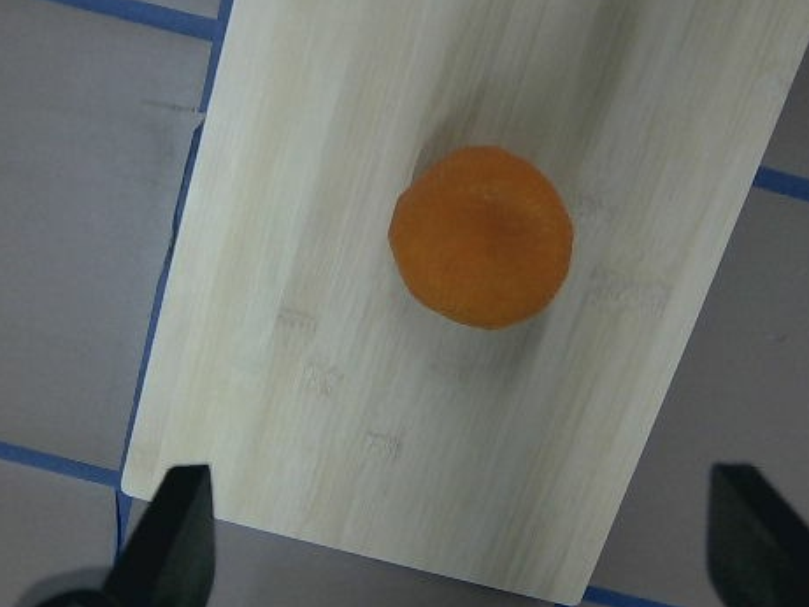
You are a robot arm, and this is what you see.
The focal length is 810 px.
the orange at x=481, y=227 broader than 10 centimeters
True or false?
False
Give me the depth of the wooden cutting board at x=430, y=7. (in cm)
34.4 centimeters.
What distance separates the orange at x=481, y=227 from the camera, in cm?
29.9 centimeters or so.
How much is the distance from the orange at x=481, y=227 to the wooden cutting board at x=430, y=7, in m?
Around 0.103 meters.
